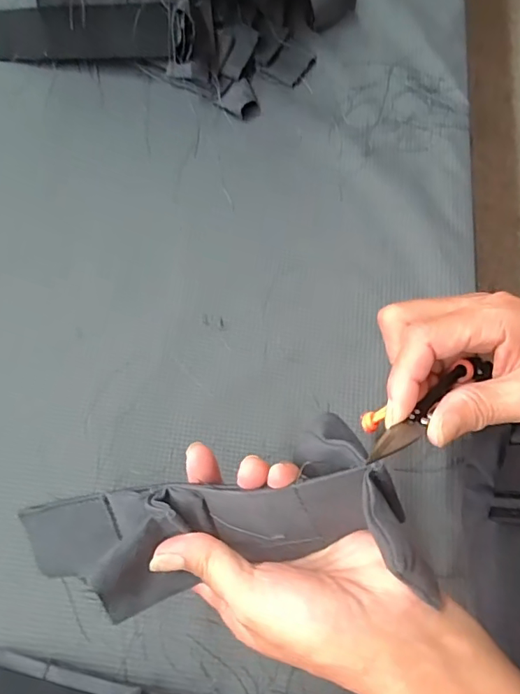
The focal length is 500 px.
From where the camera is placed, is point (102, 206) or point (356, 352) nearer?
point (356, 352)

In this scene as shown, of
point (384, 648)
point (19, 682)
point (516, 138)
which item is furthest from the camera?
point (516, 138)

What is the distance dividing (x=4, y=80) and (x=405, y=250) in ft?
1.296

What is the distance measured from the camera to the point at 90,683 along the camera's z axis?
28.7 centimetres

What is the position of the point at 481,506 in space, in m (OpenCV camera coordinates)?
(0.138, 0.099, 0.310)

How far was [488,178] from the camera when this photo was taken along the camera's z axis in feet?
4.497

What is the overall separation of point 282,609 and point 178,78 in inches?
16.86

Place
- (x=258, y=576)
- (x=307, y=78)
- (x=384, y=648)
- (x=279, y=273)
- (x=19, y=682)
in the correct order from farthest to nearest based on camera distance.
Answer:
(x=307, y=78) → (x=279, y=273) → (x=19, y=682) → (x=258, y=576) → (x=384, y=648)

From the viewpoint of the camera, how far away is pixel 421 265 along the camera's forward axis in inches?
15.25

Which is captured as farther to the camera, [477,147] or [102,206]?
[477,147]

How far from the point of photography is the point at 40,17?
1.453 ft

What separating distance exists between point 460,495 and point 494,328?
0.157 meters

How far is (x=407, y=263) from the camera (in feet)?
1.274

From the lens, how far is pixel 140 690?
278 millimetres

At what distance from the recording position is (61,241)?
52.3 centimetres

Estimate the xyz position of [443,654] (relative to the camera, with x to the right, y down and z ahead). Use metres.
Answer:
(0.069, 0.115, 0.187)

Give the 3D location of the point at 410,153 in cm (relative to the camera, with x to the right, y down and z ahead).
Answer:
(12.7, -16.3, 42.7)

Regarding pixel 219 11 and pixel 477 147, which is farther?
pixel 477 147

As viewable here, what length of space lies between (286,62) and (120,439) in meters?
0.359

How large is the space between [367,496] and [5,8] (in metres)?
0.512

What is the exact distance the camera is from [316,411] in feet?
1.155

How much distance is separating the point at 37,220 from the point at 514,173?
1.310 meters

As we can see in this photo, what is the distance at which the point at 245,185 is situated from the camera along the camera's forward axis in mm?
412
